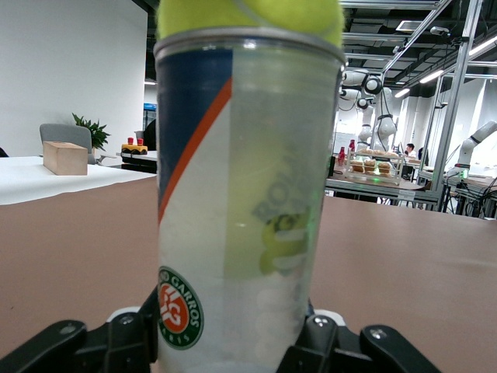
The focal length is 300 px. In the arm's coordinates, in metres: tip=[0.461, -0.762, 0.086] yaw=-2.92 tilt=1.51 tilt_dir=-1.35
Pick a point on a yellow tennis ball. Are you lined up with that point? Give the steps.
Yellow tennis ball: pixel (318, 17)
Spot straight below the gripper: below the image
Offset right in the image ≈ 0.018 m
Offset up in the image ≈ -0.058 m (measured parallel to the ground, though from here the point appears above the landing spot)
Image right, in the arm's axes = (cos(yaw), sin(yaw)) = (cos(-2.92), sin(-2.92)) = (-0.976, -0.220)
Image up, in the arm's axes = (-sin(yaw), cos(yaw)) = (0.220, -0.976)
Move = offset right · image right + offset up · image up = 0.018 · (-0.976, -0.220) + (-0.058) · (0.220, -0.976) = (-0.030, 0.053) m
Target = tip + move = (0.461, -0.762) + (-0.030, 0.053) = (0.431, -0.709) m
Distance to move = √((-0.030)² + 0.053²) = 0.061 m
Lined up (within 0.02 m)? 0.061 ≥ 0.02, so no
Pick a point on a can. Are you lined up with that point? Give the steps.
Can: pixel (247, 93)
Spot straight below the gripper: below the image
Offset right in the image ≈ -0.001 m
Offset up in the image ≈ -0.061 m (measured parallel to the ground, though from here the point appears above the landing spot)
Image right, in the arm's axes = (cos(yaw), sin(yaw)) = (cos(-2.92), sin(-2.92)) = (-0.976, -0.220)
Image up, in the arm's axes = (-sin(yaw), cos(yaw)) = (0.220, -0.976)
Move = offset right · image right + offset up · image up = -0.001 · (-0.976, -0.220) + (-0.061) · (0.220, -0.976) = (-0.012, 0.060) m
Target = tip + move = (0.461, -0.762) + (-0.012, 0.060) = (0.449, -0.702) m
Distance to move = √((-0.012)² + 0.060²) = 0.061 m
Lined up (within 0.02 m)? 0.061 ≥ 0.02, so no
